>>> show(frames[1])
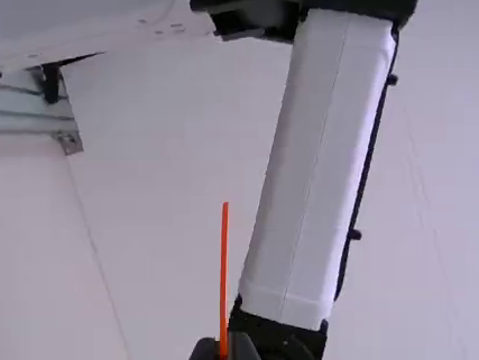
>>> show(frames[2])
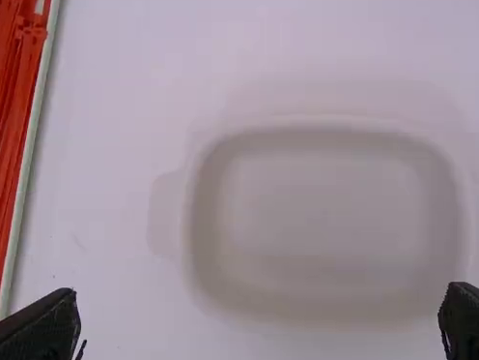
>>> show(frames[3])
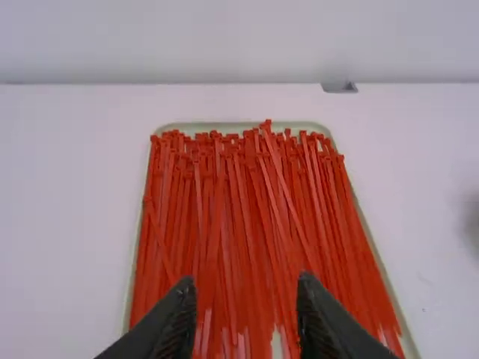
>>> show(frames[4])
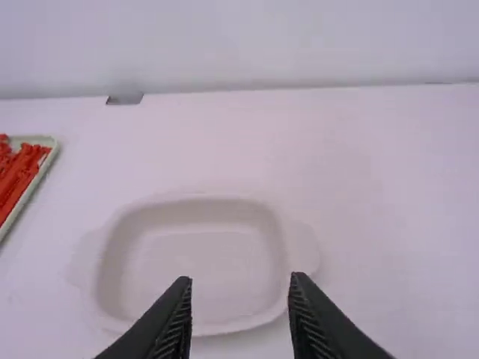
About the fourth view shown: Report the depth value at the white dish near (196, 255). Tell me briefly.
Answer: Roughly 324 mm from the viewpoint.
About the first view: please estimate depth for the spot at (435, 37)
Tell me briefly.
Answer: Looks like 736 mm.
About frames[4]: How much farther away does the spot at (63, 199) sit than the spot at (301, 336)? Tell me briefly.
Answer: I'd say 307 mm.
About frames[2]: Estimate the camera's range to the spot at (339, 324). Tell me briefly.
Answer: Somewhere near 282 mm.
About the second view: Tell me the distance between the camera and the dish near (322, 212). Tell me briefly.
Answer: Roughly 290 mm.
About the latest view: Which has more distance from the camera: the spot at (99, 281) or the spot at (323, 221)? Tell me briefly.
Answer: Probably the spot at (323, 221).
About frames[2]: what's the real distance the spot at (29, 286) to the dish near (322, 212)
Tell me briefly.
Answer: They're about 244 mm apart.
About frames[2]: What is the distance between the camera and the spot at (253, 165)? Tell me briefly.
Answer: Approximately 301 mm.
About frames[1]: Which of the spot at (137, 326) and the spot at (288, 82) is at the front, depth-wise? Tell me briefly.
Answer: The spot at (288, 82) is closest.
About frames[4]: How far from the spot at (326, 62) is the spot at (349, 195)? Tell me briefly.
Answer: My estimate is 267 mm.
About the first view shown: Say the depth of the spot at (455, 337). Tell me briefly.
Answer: It's 775 mm away.
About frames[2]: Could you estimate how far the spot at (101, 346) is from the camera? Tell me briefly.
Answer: The camera is 306 mm from the spot at (101, 346).
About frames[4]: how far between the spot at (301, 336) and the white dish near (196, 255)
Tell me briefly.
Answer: Close to 255 mm.
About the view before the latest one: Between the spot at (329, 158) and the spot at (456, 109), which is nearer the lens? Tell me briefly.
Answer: Pretty sure it's the spot at (329, 158).
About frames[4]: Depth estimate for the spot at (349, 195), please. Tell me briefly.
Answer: Somewhere near 372 mm.
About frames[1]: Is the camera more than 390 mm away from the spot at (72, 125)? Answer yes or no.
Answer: yes
